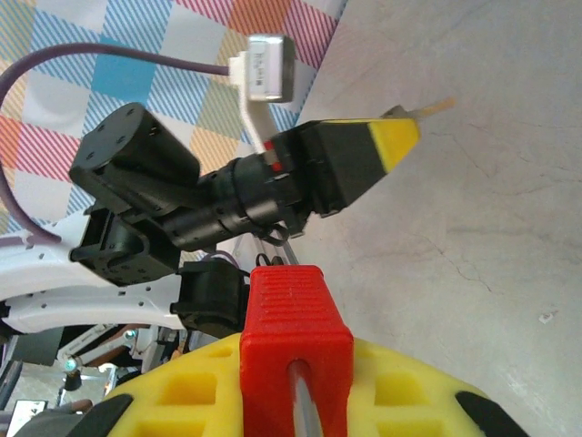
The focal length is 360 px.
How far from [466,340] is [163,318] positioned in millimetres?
311

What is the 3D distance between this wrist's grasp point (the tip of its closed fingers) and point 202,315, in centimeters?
33.1

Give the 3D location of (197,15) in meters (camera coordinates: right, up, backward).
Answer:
(-0.143, 0.328, -0.570)

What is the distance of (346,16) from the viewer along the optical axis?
0.561 metres

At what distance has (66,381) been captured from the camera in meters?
2.894

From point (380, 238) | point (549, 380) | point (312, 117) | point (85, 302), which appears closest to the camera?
point (549, 380)

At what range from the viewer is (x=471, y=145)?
11.18 inches

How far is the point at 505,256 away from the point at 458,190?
68mm

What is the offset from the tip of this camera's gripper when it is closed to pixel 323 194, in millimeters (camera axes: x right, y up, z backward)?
(24, 53, -154)

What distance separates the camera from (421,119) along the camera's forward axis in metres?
0.340

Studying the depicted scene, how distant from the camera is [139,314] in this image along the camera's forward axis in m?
0.404

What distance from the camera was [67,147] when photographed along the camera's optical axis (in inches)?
24.17

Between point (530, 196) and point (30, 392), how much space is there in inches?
158.53

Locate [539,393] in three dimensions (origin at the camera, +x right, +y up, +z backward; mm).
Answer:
(143, -98, -200)

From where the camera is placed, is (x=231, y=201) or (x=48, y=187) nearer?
(x=231, y=201)

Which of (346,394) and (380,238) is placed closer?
(346,394)

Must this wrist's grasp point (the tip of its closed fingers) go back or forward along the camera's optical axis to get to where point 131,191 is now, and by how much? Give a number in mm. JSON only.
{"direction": "forward", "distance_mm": 140}

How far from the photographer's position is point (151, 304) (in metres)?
0.404

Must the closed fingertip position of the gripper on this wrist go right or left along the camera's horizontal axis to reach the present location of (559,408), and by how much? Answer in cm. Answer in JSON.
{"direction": "right", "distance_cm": 14.5}

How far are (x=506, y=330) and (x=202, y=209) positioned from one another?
0.721 feet

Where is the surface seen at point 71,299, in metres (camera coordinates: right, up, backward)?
(-0.242, -0.089, -0.398)

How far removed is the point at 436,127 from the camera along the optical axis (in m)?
0.324

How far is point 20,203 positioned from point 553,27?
778 millimetres

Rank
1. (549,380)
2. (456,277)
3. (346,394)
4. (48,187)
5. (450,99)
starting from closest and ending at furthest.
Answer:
(346,394) < (549,380) < (456,277) < (450,99) < (48,187)

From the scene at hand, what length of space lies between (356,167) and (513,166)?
0.370ft

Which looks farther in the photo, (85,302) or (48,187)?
(48,187)

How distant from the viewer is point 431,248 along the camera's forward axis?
296mm
